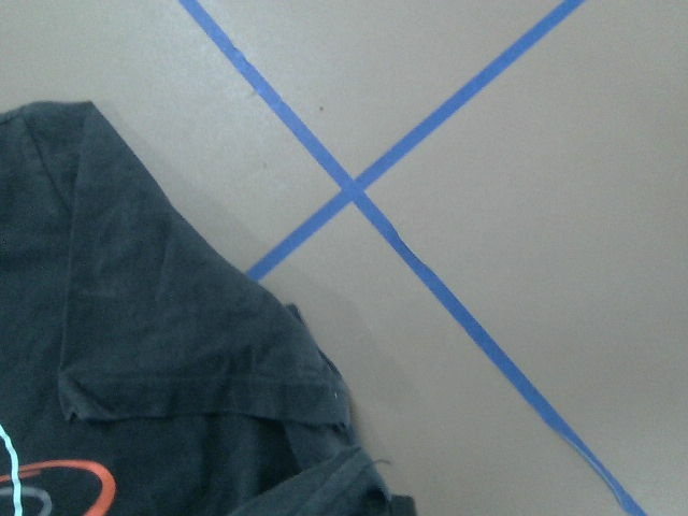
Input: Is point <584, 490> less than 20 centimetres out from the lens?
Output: No.
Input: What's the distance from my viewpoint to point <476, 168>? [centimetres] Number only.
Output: 33.3
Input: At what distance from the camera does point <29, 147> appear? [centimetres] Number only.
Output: 32.0
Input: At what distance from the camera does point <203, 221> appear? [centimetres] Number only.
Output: 32.9
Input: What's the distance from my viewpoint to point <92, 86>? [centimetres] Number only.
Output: 34.3
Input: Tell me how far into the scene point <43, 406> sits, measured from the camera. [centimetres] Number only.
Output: 30.8
